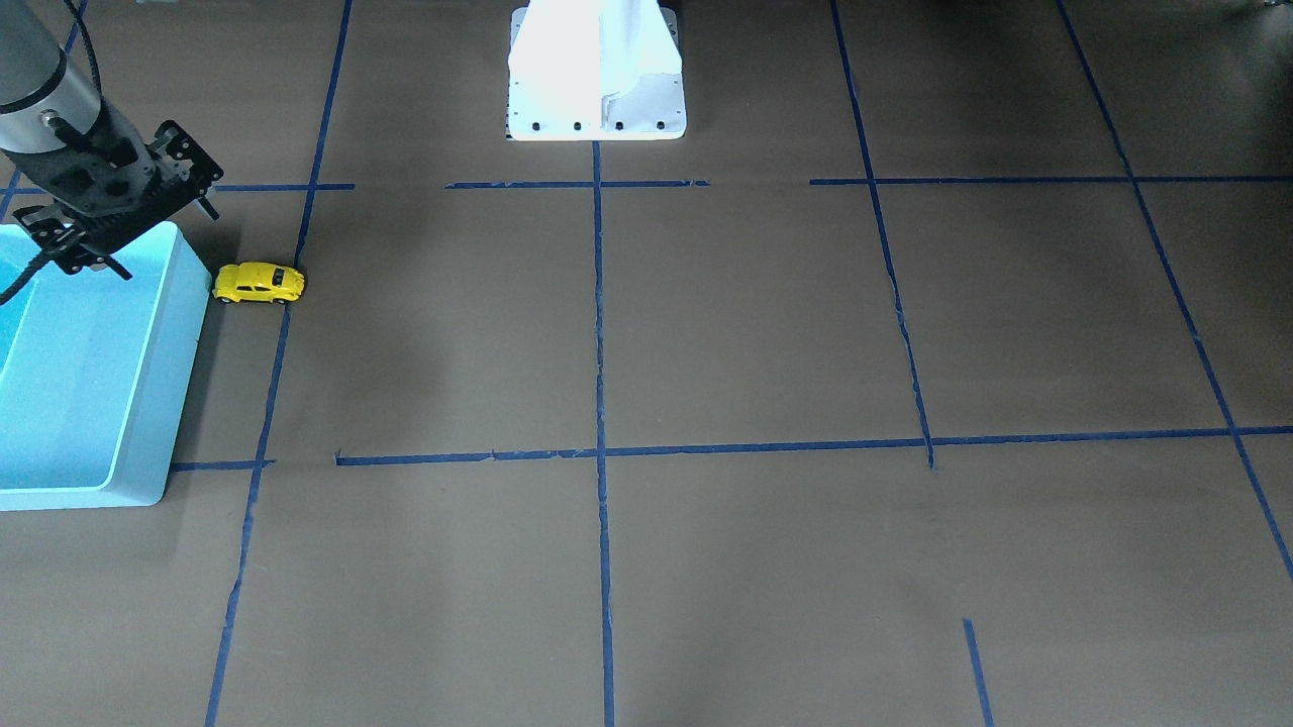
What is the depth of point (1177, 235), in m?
1.013
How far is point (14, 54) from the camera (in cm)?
42.5
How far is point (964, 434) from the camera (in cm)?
86.4
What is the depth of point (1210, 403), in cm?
89.4
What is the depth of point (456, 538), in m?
0.786
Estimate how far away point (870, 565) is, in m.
0.792
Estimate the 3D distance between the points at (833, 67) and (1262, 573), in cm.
88.6
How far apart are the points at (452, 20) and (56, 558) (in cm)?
90.9
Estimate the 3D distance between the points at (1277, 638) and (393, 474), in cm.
101.8
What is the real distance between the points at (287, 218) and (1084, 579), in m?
1.101
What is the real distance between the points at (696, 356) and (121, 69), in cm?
96.9
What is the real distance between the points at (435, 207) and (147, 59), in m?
0.535
